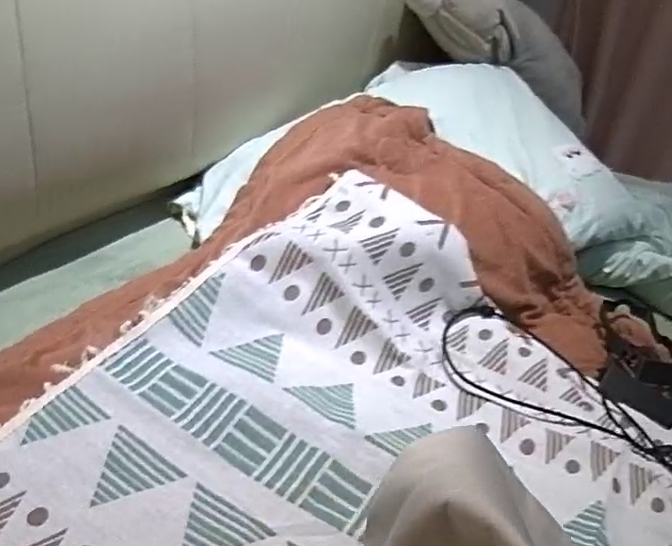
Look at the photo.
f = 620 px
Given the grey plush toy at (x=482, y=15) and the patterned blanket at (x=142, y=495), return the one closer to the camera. The patterned blanket.
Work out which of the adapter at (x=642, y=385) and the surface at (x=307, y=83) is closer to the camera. The adapter at (x=642, y=385).
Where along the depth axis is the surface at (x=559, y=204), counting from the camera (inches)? 29.7 inches.
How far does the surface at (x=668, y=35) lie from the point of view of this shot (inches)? 46.0 inches.
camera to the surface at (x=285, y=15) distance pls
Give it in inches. 30.8 inches.
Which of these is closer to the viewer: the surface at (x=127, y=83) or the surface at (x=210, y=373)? The surface at (x=210, y=373).
